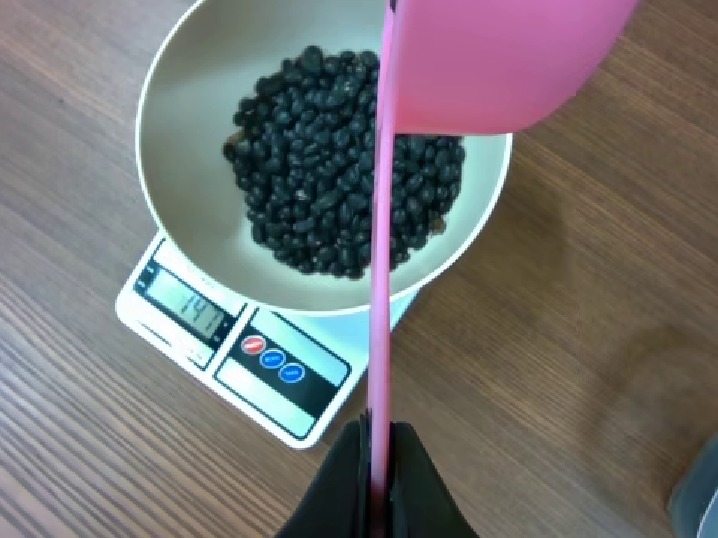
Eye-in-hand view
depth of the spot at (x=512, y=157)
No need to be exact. 0.31m
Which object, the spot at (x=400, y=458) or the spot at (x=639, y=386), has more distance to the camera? the spot at (x=639, y=386)
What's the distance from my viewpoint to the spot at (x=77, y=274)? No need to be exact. 0.33m
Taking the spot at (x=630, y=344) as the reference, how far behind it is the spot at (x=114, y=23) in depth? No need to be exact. 0.06m
